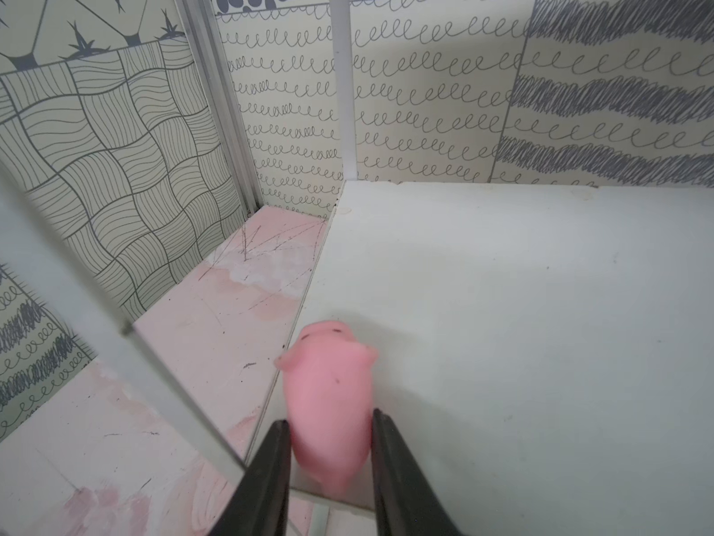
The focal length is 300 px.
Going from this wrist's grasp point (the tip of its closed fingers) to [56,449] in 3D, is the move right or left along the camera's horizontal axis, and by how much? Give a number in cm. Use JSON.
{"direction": "left", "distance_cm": 26.9}

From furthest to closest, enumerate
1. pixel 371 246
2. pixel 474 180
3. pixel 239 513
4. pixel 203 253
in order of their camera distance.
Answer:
pixel 203 253, pixel 474 180, pixel 371 246, pixel 239 513

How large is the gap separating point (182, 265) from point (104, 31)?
0.947 ft

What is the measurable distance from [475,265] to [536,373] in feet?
0.195

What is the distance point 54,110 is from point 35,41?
55 mm

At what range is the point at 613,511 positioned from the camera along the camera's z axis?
9.6 cm

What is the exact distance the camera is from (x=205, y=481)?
238mm

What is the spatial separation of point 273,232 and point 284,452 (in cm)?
42.1

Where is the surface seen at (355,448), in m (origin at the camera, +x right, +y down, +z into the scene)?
(-0.001, 0.052, 0.093)

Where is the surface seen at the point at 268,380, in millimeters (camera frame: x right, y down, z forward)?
(-91, 106, 299)

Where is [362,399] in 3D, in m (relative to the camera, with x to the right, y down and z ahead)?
(0.001, 0.039, 0.097)

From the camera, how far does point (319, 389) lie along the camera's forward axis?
0.093 meters

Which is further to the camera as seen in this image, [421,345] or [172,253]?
[172,253]

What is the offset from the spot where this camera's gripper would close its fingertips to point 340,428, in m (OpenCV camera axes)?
(0.004, -0.004, -0.005)

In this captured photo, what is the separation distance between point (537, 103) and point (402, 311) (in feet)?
0.953

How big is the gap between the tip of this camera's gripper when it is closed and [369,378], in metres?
0.021

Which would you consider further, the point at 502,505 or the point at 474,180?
the point at 474,180

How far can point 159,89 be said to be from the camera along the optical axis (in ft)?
1.204

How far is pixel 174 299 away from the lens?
378 millimetres

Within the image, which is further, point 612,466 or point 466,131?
point 466,131

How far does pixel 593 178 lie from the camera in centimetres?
34.0

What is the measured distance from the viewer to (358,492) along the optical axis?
0.098m

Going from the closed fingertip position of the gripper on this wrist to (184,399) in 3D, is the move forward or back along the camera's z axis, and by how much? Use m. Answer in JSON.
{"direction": "back", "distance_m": 0.040}

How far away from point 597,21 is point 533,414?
319 millimetres

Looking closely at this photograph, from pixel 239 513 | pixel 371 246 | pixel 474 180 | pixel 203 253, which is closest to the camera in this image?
pixel 239 513

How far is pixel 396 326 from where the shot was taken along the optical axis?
14.2 centimetres

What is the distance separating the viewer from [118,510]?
22.4 cm
